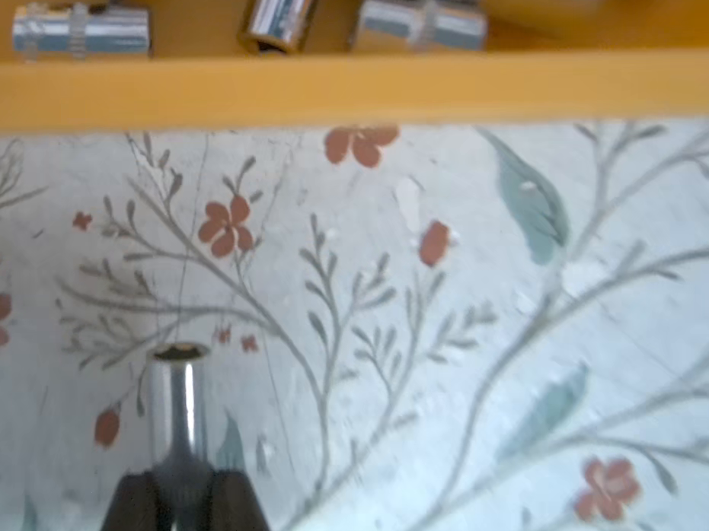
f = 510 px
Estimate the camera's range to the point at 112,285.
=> 10.3 centimeters
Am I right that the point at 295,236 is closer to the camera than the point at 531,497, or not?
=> Yes
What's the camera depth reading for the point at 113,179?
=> 10.0 centimeters
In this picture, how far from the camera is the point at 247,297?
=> 11.2 centimeters
